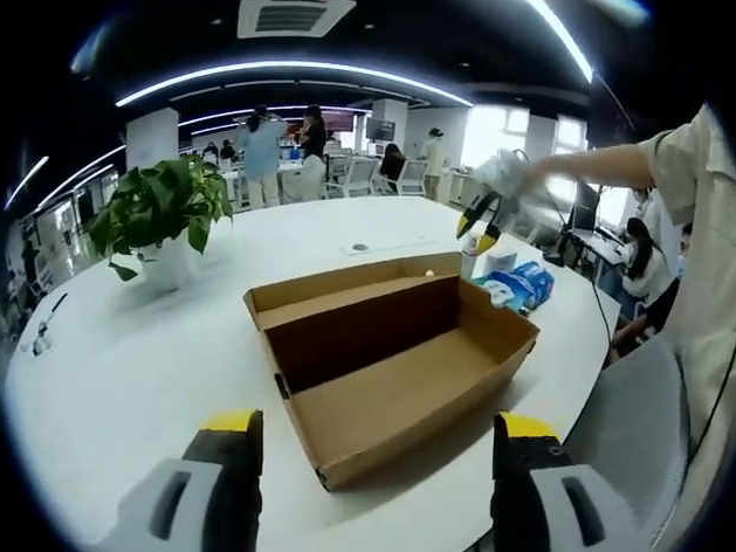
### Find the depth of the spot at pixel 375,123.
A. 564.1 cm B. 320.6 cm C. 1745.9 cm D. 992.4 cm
B

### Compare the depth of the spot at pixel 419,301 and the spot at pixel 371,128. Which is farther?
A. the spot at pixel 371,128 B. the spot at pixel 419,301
A

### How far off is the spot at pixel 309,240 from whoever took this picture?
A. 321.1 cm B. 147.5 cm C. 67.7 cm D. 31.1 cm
C

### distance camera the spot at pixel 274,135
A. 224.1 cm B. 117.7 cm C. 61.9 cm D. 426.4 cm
A

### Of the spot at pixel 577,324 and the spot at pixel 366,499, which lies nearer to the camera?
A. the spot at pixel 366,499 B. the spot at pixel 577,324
A

